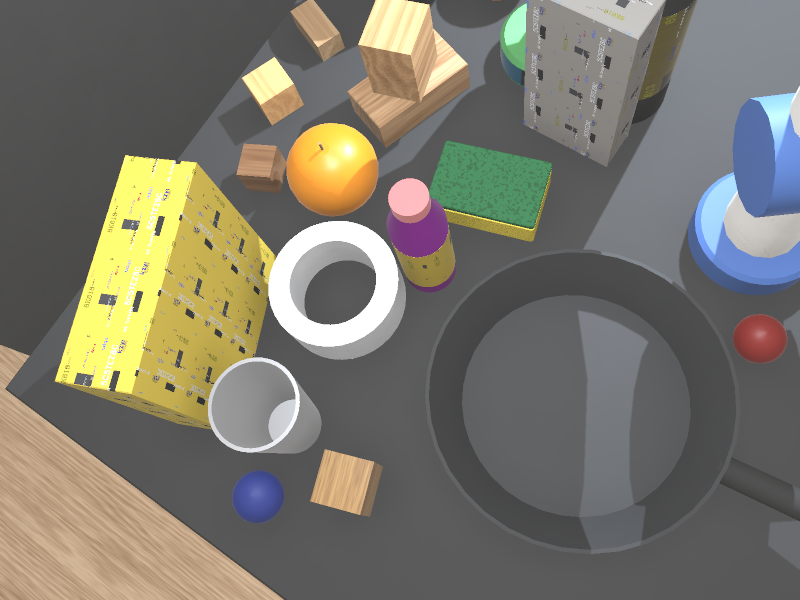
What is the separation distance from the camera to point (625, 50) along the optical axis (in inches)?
20.69

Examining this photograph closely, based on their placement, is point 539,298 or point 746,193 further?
point 539,298

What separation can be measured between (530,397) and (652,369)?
0.339 ft

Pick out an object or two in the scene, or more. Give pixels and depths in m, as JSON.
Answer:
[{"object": "ball", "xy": [760, 338], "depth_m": 0.579}]

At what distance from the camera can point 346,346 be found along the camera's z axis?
0.62 m

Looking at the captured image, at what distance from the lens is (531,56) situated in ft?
1.98

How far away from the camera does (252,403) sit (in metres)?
0.62

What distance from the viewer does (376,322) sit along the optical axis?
24.35 inches

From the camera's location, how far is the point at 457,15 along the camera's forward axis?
2.483 ft

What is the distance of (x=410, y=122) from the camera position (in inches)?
28.05

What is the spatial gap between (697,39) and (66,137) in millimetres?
715

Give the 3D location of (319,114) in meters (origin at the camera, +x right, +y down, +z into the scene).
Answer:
(-0.081, -0.186, 0.745)

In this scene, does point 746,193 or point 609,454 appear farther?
point 609,454

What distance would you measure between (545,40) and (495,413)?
302 millimetres

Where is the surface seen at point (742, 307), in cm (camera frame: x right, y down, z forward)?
(28.9, 0.6, 62.6)

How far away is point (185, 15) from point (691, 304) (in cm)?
73.8

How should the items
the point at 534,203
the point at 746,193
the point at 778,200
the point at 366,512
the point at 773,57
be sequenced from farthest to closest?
1. the point at 773,57
2. the point at 534,203
3. the point at 366,512
4. the point at 746,193
5. the point at 778,200

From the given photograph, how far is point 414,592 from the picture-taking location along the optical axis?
0.59 metres
